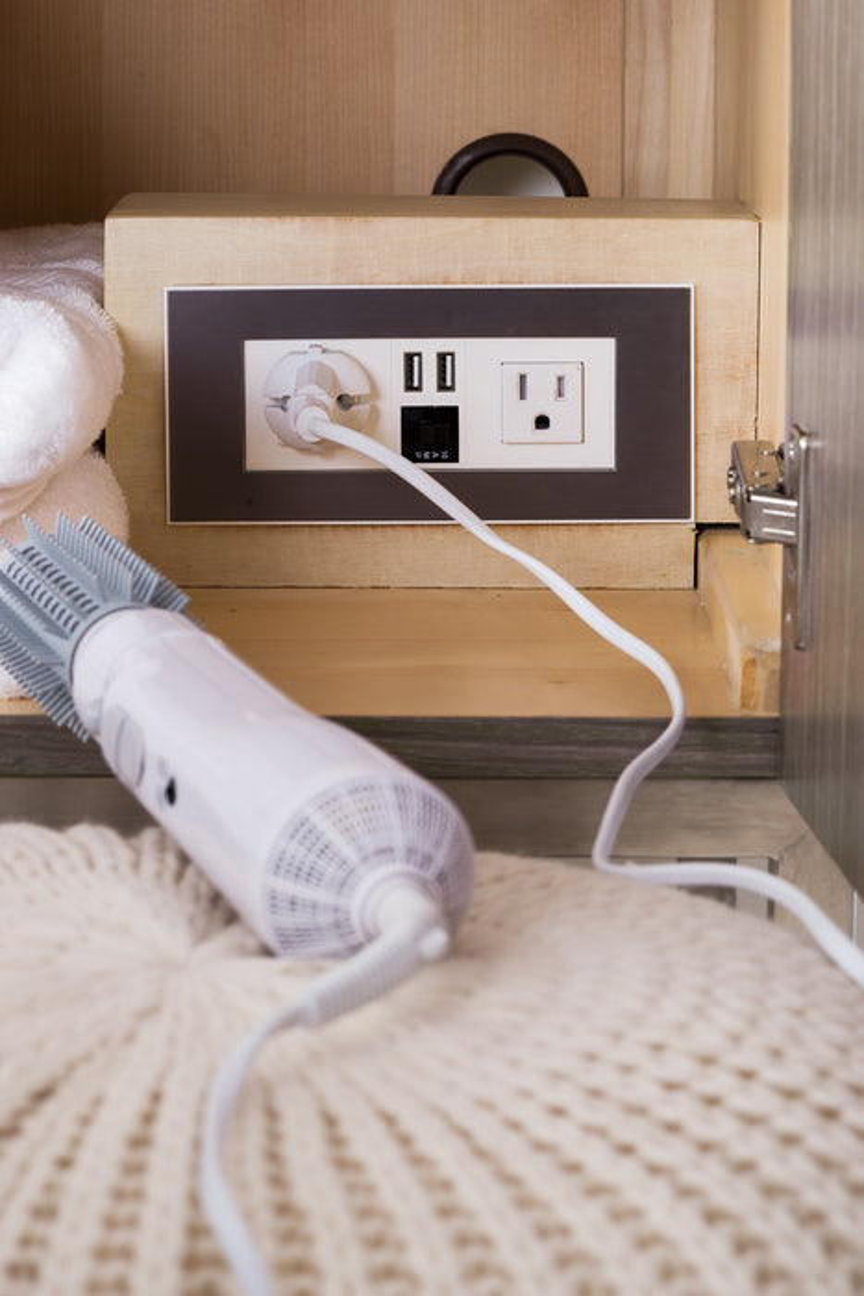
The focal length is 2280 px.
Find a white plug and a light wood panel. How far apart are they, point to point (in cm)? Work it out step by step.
White plug: pixel (315, 395), depth ≈ 82.8 cm
Light wood panel: pixel (428, 256), depth ≈ 84.4 cm
Gap across the image ≈ 6.7 cm
Depth gap = 84.4 - 82.8 = 1.6 cm
Total distance = sqrt(gap across the image^2 + depth gap^2) = sqrt(6.7^2 + 1.6^2) = 6.9 cm
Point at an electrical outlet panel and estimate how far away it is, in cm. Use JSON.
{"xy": [439, 400], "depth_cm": 84.5}
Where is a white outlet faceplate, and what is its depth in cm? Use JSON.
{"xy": [467, 378], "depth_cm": 84.4}
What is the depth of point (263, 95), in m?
1.06
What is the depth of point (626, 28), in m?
1.05
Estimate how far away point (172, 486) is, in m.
0.85
